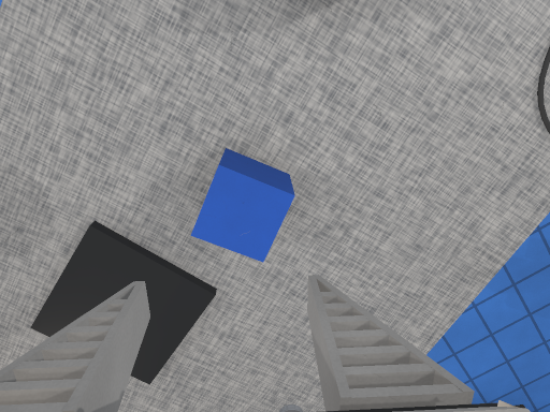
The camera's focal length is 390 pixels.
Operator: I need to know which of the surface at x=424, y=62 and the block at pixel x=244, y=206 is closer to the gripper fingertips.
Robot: block at pixel x=244, y=206
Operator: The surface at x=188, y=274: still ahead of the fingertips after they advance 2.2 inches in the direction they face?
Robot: yes
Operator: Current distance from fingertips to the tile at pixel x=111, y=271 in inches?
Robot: 7.0
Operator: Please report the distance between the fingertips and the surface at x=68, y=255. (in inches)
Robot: 8.0
